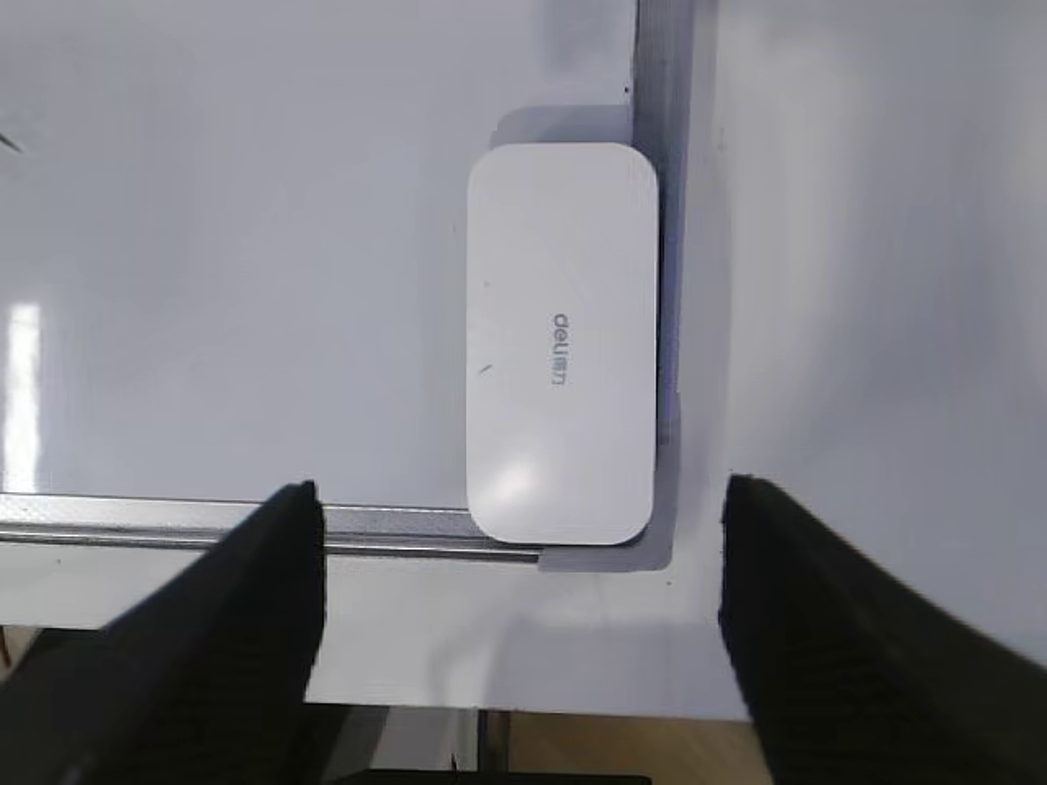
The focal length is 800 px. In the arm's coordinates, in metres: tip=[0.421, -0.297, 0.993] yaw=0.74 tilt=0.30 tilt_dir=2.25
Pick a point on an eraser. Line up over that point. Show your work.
Eraser: pixel (563, 344)
Where the gripper would land: (504, 388)
Offset right in the picture ~ 0.018 m
Offset up in the picture ~ 0.014 m
Picture right, in the arm's axes = (cos(yaw), sin(yaw)) = (cos(0.74), sin(0.74)) = (0.738, 0.674)
Picture up, in the arm's axes = (-sin(yaw), cos(yaw)) = (-0.674, 0.738)
Move = offset right * picture right + offset up * picture up = 0.018 * (0.738, 0.674) + 0.014 * (-0.674, 0.738) = (0.004, 0.022) m
New position = tip + move = (0.421, -0.297) + (0.004, 0.022) = (0.425, -0.275) m
Distance to move = sqrt(0.004**2 + 0.022**2) = 0.022 m
Lined up before moving (within 0.02 m)? 0.022 >= 0.02, so no
